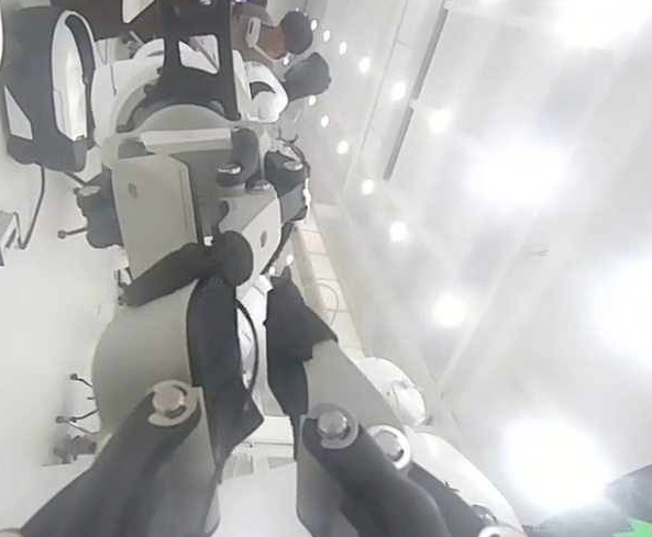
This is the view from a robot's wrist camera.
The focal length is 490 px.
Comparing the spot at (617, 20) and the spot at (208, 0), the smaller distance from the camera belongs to the spot at (208, 0).
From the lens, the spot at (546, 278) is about 494 cm away.
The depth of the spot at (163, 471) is 8 cm.
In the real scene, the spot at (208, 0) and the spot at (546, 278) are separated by 517 cm, point to point.
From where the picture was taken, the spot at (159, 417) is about 9 cm away.
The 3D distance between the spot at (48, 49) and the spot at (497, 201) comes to 457 cm.
